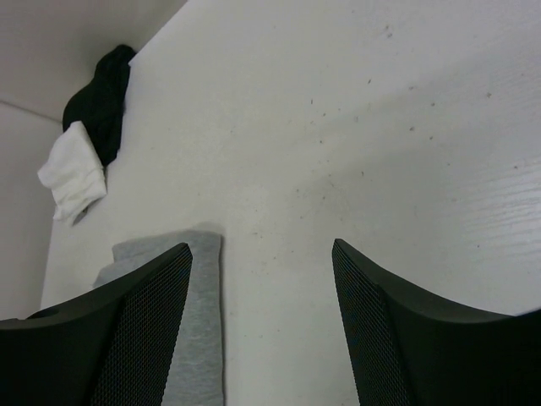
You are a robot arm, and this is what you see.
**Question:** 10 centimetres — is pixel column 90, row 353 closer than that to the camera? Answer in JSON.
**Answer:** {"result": true}

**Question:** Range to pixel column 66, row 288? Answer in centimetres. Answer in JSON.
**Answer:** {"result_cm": 59.1}

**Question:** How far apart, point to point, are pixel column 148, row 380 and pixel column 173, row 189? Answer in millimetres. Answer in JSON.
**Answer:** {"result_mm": 329}

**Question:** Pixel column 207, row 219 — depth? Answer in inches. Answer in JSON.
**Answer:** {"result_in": 13.8}

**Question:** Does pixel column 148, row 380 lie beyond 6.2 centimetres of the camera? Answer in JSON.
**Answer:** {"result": true}

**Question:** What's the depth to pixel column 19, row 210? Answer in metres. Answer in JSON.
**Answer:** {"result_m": 0.739}

